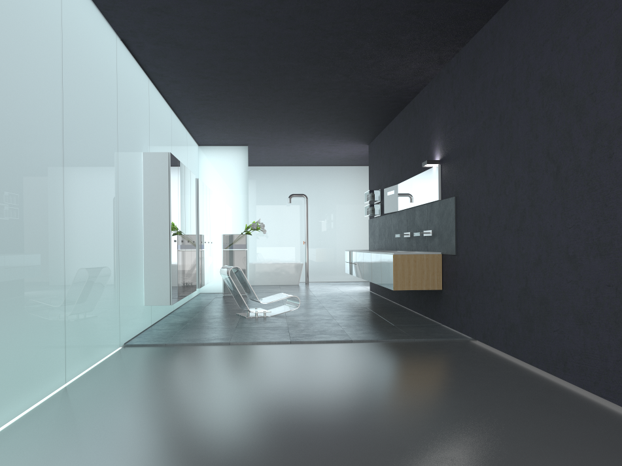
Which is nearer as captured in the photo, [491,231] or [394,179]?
[491,231]

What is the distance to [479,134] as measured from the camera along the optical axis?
7.13 metres

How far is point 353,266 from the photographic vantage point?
12.7 metres

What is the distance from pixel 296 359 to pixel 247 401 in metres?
1.73

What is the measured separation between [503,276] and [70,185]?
455cm

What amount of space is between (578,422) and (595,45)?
2857mm

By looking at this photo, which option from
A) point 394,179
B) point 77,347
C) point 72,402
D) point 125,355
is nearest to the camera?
point 72,402

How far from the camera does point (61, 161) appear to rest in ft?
16.8

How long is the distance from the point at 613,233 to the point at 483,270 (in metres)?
2.69

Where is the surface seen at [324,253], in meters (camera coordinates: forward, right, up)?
(18.84, 0.44, -0.66)

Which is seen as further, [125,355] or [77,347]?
[125,355]

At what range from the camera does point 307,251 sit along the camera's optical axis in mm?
18037

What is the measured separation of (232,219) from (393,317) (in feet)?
21.5

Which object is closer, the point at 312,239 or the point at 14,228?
the point at 14,228

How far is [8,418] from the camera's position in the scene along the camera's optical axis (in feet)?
13.0

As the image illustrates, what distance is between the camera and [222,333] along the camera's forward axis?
26.1 ft

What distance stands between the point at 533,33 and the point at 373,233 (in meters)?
8.88

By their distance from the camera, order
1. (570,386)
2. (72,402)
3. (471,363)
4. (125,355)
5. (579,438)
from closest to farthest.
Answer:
(579,438), (72,402), (570,386), (471,363), (125,355)

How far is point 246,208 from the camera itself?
48.8 ft

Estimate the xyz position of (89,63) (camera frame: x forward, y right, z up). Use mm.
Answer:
(5960, -2268, 1737)

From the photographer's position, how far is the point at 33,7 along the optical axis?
14.9ft

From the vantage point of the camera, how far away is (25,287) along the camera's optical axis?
4305mm

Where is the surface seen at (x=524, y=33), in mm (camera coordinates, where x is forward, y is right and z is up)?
(5855, 2127, 1989)
